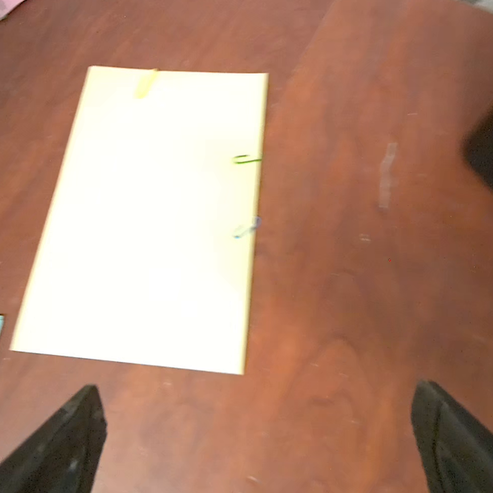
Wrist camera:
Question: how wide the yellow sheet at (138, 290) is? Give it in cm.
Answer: 14.8cm wide.

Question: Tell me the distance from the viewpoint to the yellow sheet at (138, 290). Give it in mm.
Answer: About 228mm from the camera.

